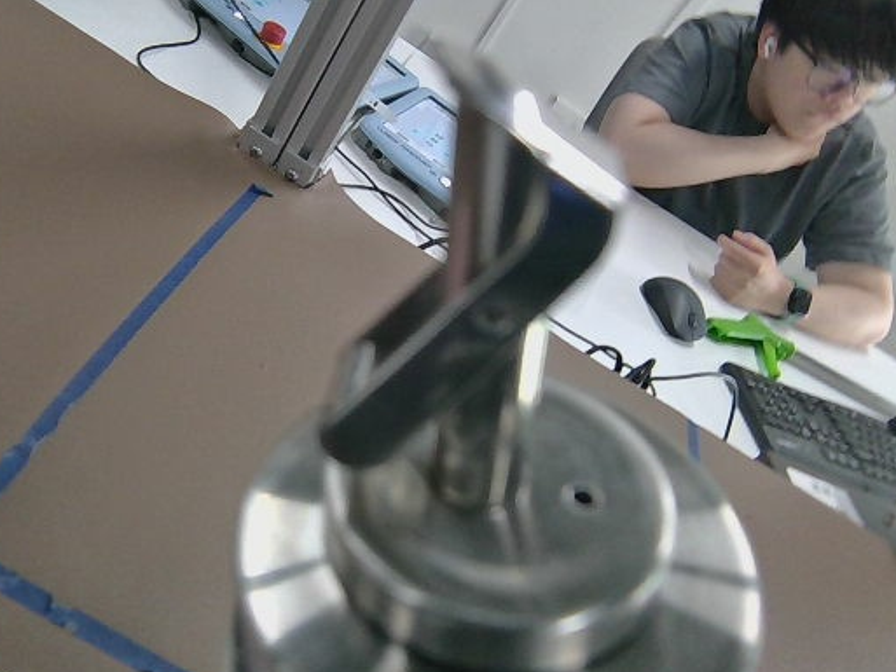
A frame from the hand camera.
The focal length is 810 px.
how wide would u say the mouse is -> Something like 0.090 meters.
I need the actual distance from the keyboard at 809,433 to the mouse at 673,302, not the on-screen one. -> The distance is about 0.216 meters.
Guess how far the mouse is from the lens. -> About 1.016 meters.
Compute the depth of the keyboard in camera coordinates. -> 0.949 meters, roughly.
